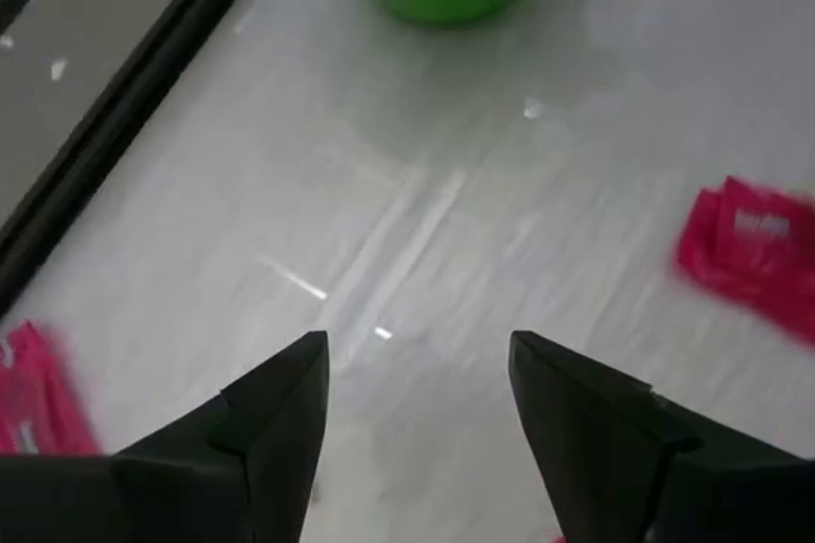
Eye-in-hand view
In 3D, how far are the fingertips from the red packet at (x=21, y=401) (cm)?

25.7

